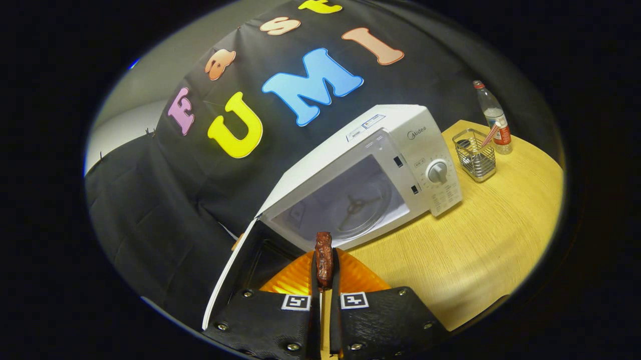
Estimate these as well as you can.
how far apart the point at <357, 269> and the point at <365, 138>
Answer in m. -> About 0.181 m.
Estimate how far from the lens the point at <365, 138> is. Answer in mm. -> It's roughly 207 mm from the lens.
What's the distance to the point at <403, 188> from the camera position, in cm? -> The depth is 24.1 cm.
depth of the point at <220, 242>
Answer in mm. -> Close to 779 mm.
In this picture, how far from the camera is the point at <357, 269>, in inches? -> 3.8 in.
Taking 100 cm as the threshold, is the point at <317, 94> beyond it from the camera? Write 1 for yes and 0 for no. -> 0
